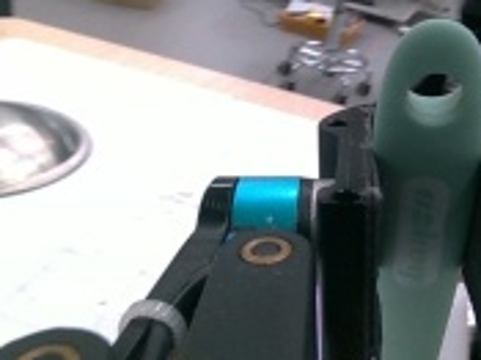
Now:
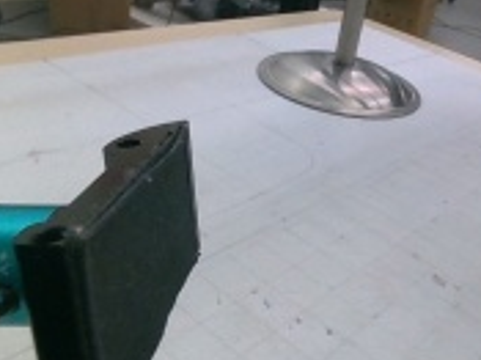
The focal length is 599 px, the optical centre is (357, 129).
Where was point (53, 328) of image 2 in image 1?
on the gripper
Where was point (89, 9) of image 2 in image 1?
out of view
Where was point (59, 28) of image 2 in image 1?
out of view
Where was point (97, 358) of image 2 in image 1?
on the gripper
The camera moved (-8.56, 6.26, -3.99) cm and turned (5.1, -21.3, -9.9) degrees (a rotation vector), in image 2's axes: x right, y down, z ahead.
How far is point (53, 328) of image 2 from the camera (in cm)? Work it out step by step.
In image 1: it moves with the camera, so can't triangulate
Depth ≈ 6.4 cm
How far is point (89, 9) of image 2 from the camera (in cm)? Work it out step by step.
In image 1: out of view, so can't triangulate
Depth ≈ 219.6 cm
